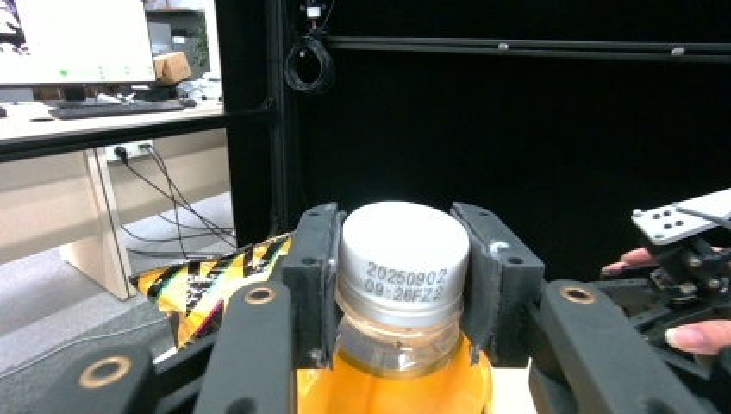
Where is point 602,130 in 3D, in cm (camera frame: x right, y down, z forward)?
(59.7, -19.6, 93.7)

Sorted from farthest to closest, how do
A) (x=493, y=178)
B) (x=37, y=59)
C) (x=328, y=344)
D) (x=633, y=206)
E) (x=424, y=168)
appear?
1. (x=37, y=59)
2. (x=424, y=168)
3. (x=493, y=178)
4. (x=633, y=206)
5. (x=328, y=344)

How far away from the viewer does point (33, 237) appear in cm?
125.0

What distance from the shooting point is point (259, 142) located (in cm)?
137.2

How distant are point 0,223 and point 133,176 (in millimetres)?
406

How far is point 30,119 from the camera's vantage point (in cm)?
124.7

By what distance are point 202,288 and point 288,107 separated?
3.693ft

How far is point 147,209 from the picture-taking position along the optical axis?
1539 millimetres

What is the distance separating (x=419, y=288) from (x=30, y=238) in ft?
5.356

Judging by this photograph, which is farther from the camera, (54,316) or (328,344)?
(54,316)

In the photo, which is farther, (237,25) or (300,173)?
(300,173)

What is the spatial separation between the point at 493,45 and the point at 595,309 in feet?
3.514

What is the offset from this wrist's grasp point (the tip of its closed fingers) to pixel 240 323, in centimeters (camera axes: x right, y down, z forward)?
(-2.9, 1.1, -5.5)

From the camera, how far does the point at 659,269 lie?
30.3cm

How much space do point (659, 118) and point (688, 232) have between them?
81.7 centimetres

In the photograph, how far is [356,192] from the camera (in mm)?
1370

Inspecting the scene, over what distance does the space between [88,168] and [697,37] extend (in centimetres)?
179.2

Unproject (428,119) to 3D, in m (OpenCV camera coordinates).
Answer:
(0.193, -0.271, 1.155)

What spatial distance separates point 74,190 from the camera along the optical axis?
4.304 feet

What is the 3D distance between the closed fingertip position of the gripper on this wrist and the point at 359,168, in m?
1.225

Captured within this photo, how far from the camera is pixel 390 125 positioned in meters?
1.223

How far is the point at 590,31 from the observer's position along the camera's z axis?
901mm

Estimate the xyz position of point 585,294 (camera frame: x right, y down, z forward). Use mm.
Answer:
(38, 15, 65)

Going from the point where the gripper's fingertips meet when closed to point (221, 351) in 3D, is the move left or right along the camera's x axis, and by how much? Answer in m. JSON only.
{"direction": "left", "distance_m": 0.030}

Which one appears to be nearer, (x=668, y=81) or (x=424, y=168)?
(x=668, y=81)

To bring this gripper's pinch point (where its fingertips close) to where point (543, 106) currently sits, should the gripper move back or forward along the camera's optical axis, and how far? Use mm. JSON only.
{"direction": "forward", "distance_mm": 874}

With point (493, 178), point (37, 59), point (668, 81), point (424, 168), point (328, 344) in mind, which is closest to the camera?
point (328, 344)
